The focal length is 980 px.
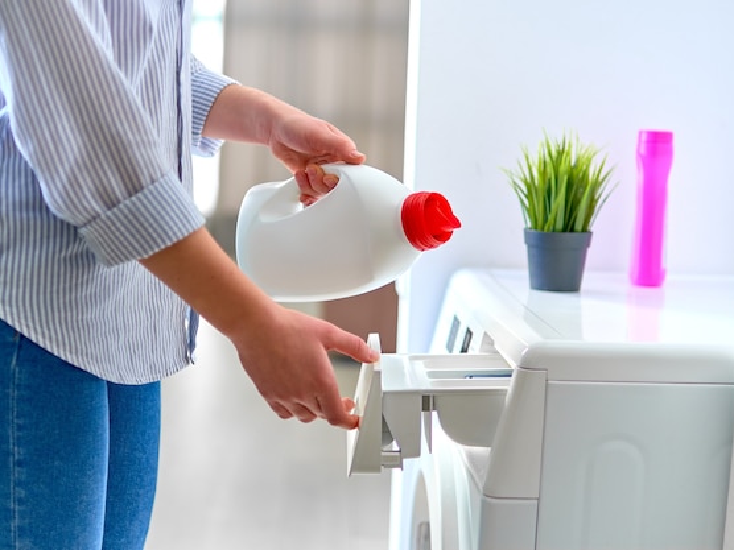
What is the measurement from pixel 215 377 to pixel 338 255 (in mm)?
2781

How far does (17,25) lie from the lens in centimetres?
62

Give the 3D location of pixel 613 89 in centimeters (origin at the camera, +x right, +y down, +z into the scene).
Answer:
(38, -29, 152)

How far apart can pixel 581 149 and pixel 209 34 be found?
9.16ft

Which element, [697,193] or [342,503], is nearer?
[697,193]

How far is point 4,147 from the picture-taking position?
27.3 inches

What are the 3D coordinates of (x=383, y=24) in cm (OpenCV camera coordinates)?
(7, -102, 400)

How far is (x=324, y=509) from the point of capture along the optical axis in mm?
2527

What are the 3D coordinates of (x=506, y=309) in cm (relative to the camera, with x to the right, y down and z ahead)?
(16, 4, 114)

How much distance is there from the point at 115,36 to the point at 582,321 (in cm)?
61

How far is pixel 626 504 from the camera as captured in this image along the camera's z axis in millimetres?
939

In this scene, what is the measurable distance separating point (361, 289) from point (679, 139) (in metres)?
0.81

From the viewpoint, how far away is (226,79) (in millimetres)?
1016

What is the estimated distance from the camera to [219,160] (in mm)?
4117

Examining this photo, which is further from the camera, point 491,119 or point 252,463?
point 252,463

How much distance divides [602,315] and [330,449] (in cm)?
196

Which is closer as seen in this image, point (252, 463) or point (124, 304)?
point (124, 304)

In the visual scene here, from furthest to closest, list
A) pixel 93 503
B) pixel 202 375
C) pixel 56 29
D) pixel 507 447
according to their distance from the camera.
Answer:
pixel 202 375
pixel 507 447
pixel 93 503
pixel 56 29

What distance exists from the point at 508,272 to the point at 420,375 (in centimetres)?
62

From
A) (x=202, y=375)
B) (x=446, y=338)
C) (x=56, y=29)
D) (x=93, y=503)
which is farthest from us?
(x=202, y=375)

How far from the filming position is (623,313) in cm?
117

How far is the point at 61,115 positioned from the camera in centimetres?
63

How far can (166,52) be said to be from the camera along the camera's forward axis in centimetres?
78
